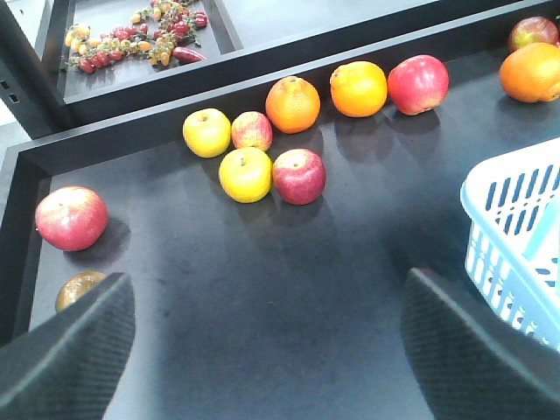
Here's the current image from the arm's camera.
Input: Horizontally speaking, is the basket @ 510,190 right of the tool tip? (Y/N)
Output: Y.
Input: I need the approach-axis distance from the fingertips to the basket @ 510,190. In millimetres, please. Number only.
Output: 327
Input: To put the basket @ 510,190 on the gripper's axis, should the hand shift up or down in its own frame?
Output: down
